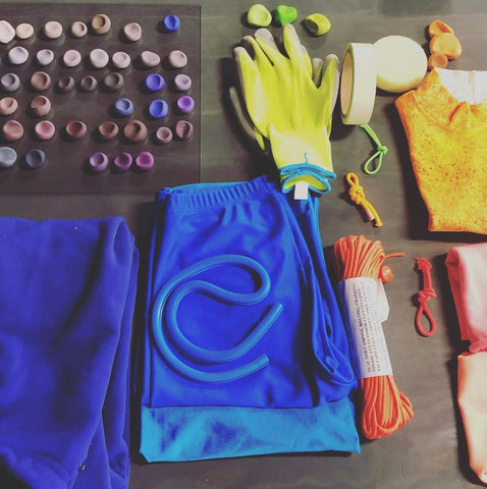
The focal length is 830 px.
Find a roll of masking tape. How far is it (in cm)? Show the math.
Pixel: (358, 84)
Edge pixels: (355, 124), (361, 43)
Size in pixels = sqrt((361 - 355)^2 + (124 - 43)^2) = 81 px
Actual size ≈ 11.4 cm
Depth = focal length * actual size / size in pixels = 830 * 11.4 / 81 = 116.8 cm
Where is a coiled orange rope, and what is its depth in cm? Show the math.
Pixel: (372, 388)
Edge pixels: (356, 237), (386, 435)
Size in pixels = sqrt((386 - 356)^2 + (435 - 237)^2) = 200 px
Actual size ≈ 25.1 cm
Depth = focal length * actual size / size in pixels = 830 * 25.1 / 200 = 104.2 cm
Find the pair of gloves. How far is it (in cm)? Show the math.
Pixel: (287, 106)
Edge pixels: (263, 29), (316, 192)
Size in pixels = sqrt((316 - 263)^2 + (192 - 29)^2) = 171 px
Actual size ≈ 24.4 cm
Depth = focal length * actual size / size in pixels = 830 * 24.4 / 171 = 118.4 cm
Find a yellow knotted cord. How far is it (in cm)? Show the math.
Pixel: (362, 199)
Edge pixels: (346, 174), (379, 226)
Size in pixels = sqrt((379 - 346)^2 + (226 - 174)^2) = 62 px
Actual size ≈ 8.7 cm
Depth = focal length * actual size / size in pixels = 830 * 8.7 / 62 = 116.5 cm
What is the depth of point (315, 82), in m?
1.189
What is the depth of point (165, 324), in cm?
106.0
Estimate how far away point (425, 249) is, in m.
1.162
